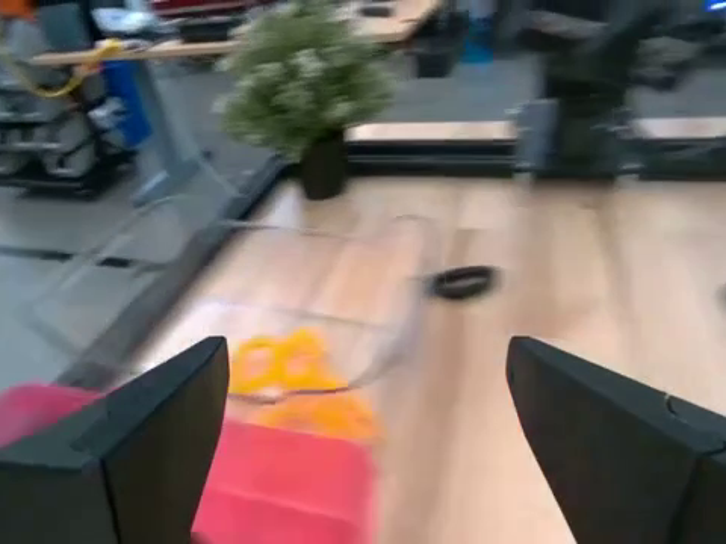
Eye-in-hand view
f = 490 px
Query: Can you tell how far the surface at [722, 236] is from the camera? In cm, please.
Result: ~47.3 centimetres
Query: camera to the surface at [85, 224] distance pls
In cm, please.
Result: ~234.3 centimetres
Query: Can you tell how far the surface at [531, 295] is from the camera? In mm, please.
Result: ~434 millimetres
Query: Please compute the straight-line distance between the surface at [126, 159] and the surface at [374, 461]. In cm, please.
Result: ~300.4 centimetres
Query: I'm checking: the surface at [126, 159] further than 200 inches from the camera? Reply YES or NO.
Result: NO
